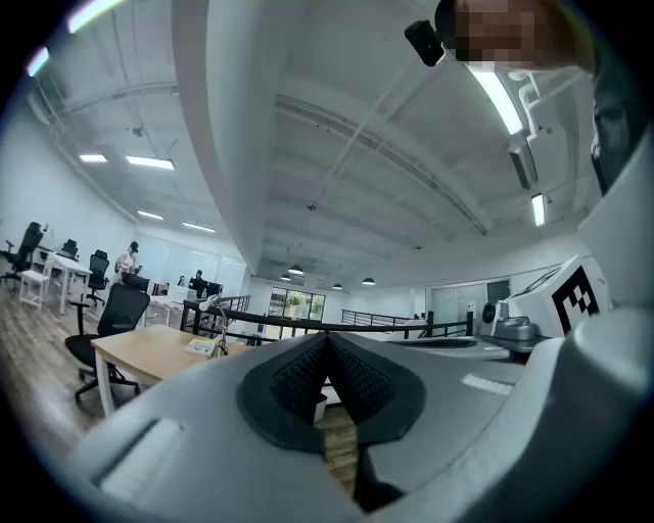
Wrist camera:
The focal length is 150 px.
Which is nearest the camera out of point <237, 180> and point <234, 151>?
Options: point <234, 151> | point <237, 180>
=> point <234, 151>
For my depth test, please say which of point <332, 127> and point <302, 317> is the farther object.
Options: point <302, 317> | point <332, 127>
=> point <302, 317>
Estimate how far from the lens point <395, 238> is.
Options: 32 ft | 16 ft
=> 16 ft
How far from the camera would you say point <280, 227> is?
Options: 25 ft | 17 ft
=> 17 ft
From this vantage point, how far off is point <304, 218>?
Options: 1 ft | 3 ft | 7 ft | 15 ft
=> 15 ft
